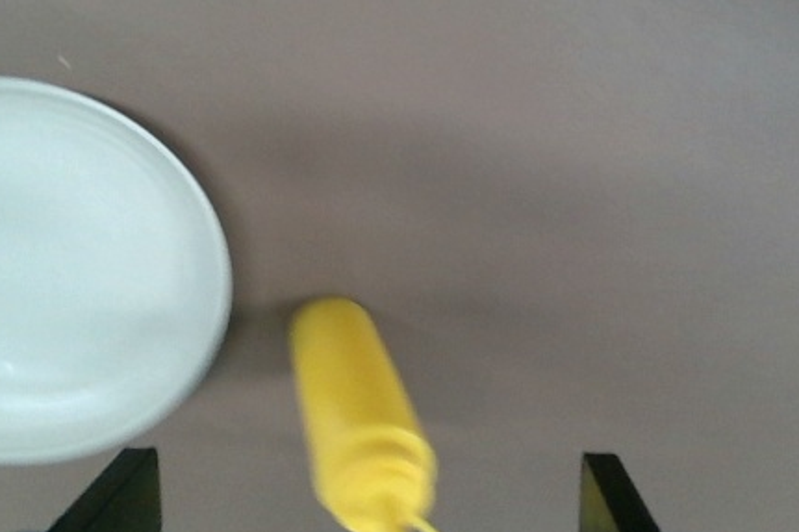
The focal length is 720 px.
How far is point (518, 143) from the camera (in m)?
0.416
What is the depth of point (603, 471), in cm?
13.6
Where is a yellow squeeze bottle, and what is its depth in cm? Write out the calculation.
Pixel: (373, 458)
Edge pixels: (313, 485), (421, 430)
Apparent span = sqrt((421 - 313)^2 + (485 - 430)^2) = 121 px
True span: about 5.0 cm
Distance = focal length * true span / apparent span = 720 * 5.0 / 121 = 29.8 cm
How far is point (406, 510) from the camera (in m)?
0.278
